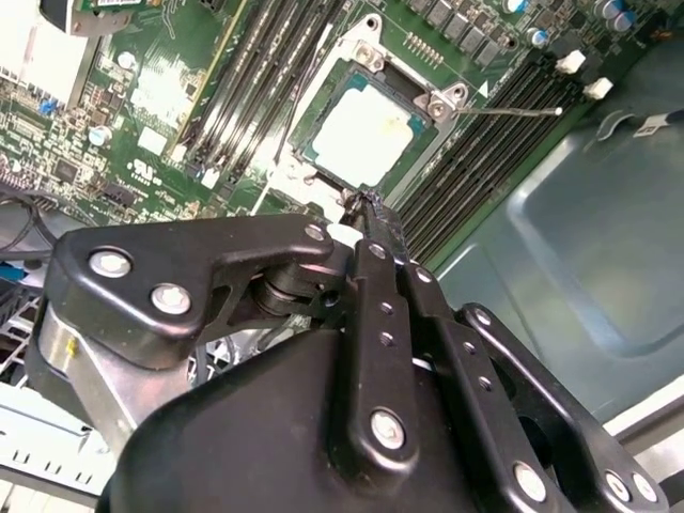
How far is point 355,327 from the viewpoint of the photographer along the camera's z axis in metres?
0.085

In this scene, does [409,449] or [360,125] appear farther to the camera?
[360,125]

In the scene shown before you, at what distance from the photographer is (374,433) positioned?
0.062 m

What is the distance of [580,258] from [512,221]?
58 millimetres

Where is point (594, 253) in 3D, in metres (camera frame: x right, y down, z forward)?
(0.109, 0.000, 0.180)

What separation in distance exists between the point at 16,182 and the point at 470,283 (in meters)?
0.274

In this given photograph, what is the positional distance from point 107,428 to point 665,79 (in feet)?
0.810

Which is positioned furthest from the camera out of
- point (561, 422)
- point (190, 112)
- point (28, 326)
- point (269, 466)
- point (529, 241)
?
point (28, 326)

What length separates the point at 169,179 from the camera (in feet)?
0.814

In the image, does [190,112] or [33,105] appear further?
[33,105]

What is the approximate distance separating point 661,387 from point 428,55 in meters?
0.171

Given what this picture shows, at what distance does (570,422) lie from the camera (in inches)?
3.82

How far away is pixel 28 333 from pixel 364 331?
0.266m

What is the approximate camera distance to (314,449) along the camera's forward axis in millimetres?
64

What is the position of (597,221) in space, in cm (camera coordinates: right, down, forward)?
(11.5, -1.4, 18.8)

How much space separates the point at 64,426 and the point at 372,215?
223 mm

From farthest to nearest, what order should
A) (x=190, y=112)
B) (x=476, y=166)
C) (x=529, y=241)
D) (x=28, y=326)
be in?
(x=28, y=326) → (x=476, y=166) → (x=529, y=241) → (x=190, y=112)

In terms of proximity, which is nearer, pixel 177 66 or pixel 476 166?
pixel 177 66

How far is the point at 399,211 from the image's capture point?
0.255 m

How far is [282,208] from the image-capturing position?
0.844 feet

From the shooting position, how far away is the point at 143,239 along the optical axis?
0.082 meters

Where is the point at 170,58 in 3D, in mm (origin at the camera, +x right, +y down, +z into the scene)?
(-86, -99, 213)

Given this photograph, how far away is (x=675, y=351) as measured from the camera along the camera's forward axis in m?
0.126
